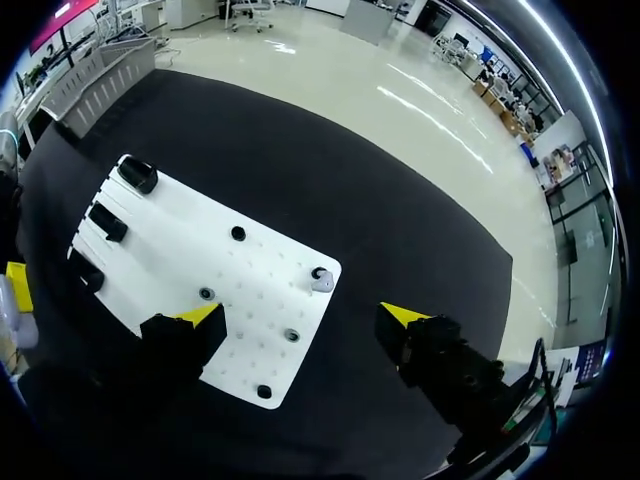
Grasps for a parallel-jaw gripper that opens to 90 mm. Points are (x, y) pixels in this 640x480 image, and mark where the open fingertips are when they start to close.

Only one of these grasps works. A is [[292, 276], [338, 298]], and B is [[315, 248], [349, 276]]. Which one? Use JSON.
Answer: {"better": "A", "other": "misses"}

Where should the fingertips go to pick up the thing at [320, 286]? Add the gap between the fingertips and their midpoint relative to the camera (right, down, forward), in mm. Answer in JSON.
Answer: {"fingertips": [[298, 271], [336, 298]], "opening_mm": 41, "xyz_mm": [8, 44, 179]}

